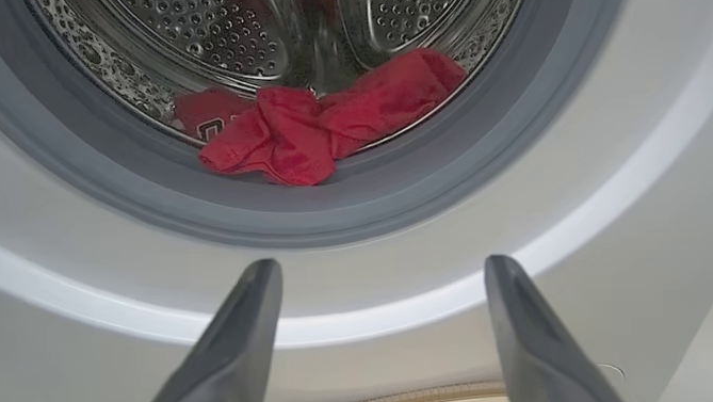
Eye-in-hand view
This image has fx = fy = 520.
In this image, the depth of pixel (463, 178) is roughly thirty-one centimetres.
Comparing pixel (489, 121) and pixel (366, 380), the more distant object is pixel (366, 380).
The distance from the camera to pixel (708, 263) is thirty-six centimetres.
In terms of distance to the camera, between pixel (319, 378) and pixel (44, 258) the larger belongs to pixel (319, 378).
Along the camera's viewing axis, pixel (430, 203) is thirty-three centimetres out.
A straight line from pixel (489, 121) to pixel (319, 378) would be twenty-four centimetres long.
